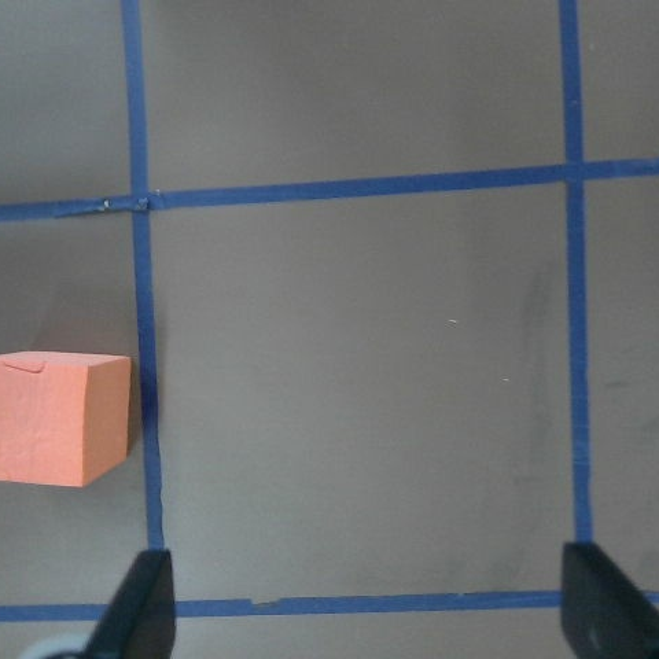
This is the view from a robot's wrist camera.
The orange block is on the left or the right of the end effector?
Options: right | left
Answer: left
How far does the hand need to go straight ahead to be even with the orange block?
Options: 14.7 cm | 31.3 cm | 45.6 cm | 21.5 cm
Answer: 14.7 cm
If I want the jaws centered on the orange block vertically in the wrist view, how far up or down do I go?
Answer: 0.3 cm up
